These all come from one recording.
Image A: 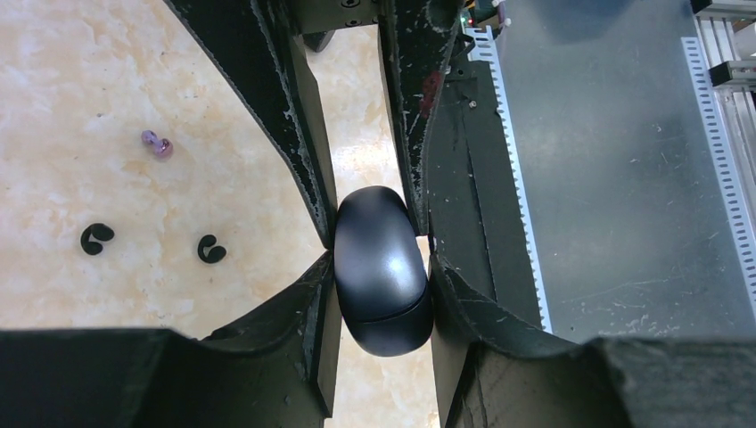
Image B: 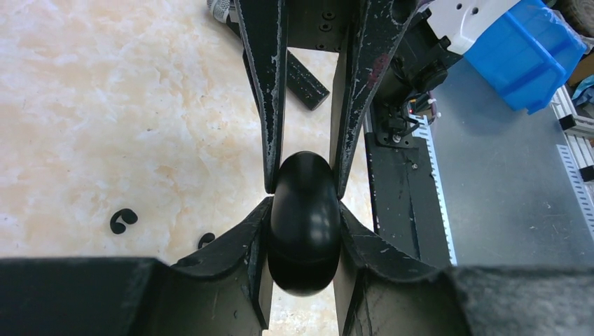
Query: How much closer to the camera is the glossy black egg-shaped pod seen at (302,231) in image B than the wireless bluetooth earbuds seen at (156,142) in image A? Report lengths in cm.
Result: 24.3 centimeters
